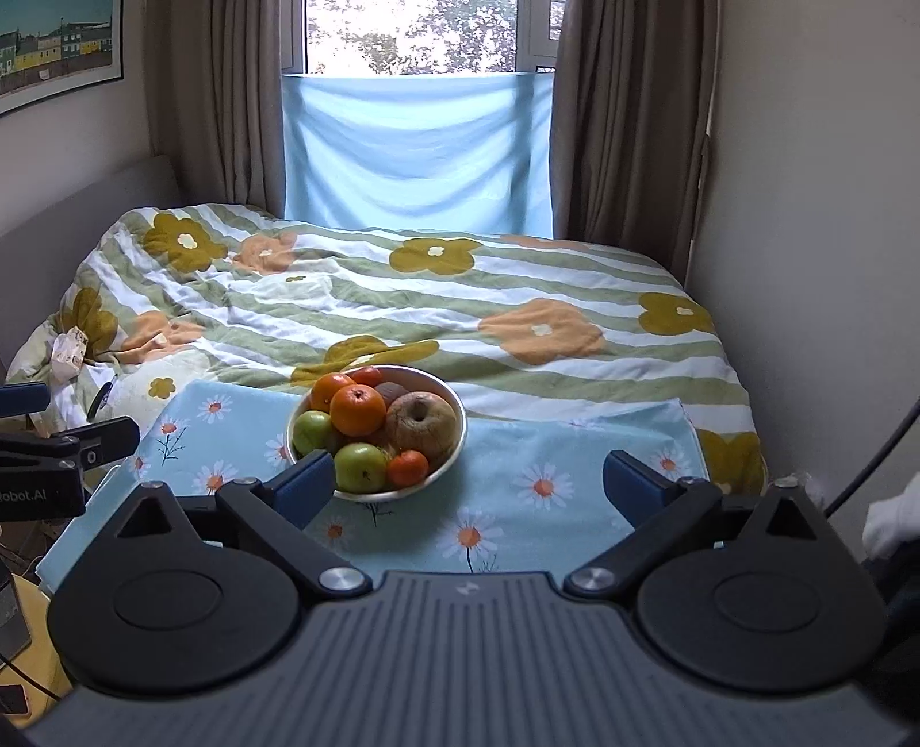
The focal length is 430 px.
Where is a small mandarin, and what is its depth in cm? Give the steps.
Position in the image: (407, 467)
Opposite edges: (386, 475), (428, 462)
Apparent size = √((428 - 386)² + (475 - 462)²) = 44 px
Real size ≈ 4.2 cm
Depth = focal length × real size / apparent size = 430 × 4.2 / 44 = 41.0 cm
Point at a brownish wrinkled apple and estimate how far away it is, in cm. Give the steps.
Position in the image: (421, 426)
Opposite edges: (386, 413), (455, 435)
Apparent size = √((455 - 386)² + (435 - 413)²) = 72 px
Real size ≈ 7.3 cm
Depth = focal length × real size / apparent size = 430 × 7.3 / 72 = 43.6 cm
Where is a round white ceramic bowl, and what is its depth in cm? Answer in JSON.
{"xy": [457, 446], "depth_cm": 43.4}
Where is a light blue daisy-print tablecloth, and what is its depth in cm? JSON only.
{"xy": [547, 460], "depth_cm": 46.0}
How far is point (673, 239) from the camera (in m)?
1.439
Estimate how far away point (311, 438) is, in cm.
41.7
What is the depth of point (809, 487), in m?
0.650
